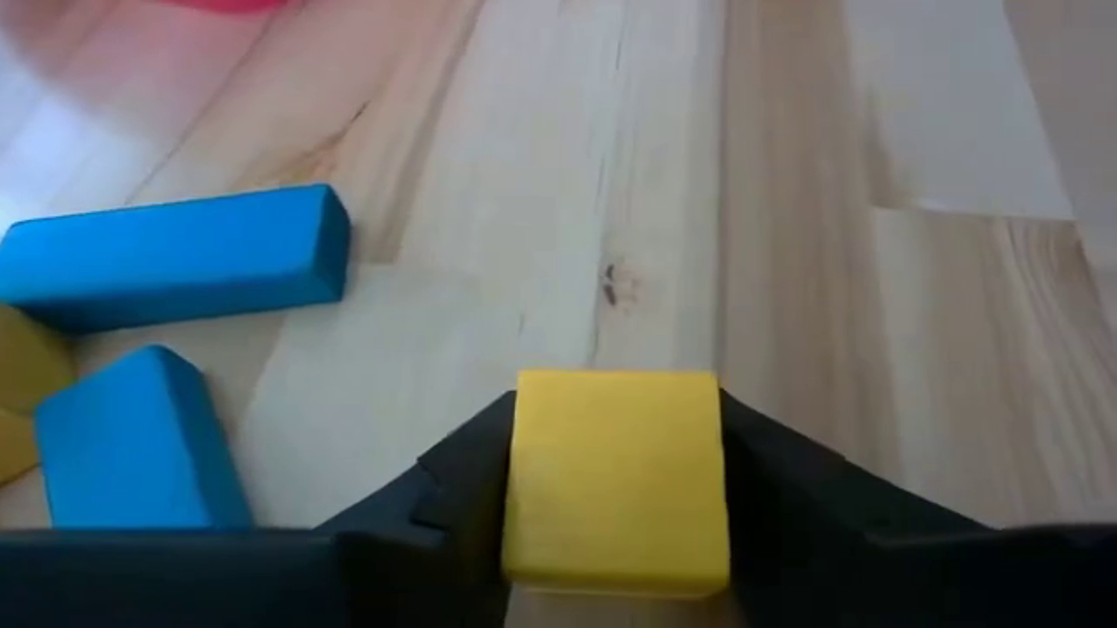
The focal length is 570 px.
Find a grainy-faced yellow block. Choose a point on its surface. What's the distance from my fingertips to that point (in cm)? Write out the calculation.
Where the fingertips would meet: pixel (615, 418), depth ≈ 11.0 cm
Grainy-faced yellow block: pixel (615, 513), depth ≈ 7.6 cm
Forward = object depth - fingertip depth = 7.6 - 11.0 = -3.4 cm
Right of the fingertips ≈ -0.3 cm
Down from the fingertips ≈ 0.7 cm
Total distance = sqrt(forward^2 + right^2 + down^2) = sqrt((-3.4)^2 + (-0.3)^2 + 0.7^2) = 3.5 cm
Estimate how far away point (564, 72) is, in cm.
13.0
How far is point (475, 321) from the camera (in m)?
0.10
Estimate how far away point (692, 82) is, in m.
0.13
